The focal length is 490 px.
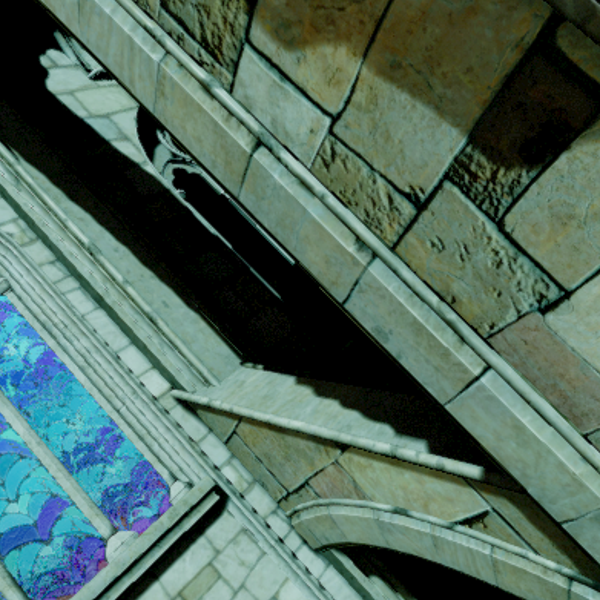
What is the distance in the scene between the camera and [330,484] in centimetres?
458

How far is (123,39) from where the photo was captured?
3227 mm

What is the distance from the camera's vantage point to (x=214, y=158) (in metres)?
3.20

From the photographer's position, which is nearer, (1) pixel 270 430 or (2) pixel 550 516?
(2) pixel 550 516

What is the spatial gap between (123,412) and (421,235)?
469 centimetres

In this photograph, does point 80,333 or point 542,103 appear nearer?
point 542,103

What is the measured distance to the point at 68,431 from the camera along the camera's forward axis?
11.5 meters

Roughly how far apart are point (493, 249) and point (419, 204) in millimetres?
429

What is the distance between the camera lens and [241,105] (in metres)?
2.89

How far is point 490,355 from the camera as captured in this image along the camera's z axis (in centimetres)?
247

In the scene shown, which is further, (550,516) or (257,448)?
(257,448)

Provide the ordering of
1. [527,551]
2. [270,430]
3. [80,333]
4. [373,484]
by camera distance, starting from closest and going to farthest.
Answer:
[527,551] → [373,484] → [270,430] → [80,333]

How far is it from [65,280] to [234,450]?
2873mm

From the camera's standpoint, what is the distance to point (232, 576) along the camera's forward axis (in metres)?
5.33

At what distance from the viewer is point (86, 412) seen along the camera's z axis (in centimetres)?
1115

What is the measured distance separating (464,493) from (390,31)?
292cm

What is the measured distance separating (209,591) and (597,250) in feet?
16.4

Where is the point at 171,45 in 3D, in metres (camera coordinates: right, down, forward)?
(-0.74, -1.52, 2.98)

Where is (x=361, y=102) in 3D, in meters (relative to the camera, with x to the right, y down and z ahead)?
(0.31, -0.97, 2.33)

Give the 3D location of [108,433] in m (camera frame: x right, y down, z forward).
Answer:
(-3.68, 2.60, 10.58)

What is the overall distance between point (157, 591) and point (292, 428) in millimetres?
2200

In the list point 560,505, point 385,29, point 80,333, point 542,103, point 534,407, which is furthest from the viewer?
point 80,333

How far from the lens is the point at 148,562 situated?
16.6 ft
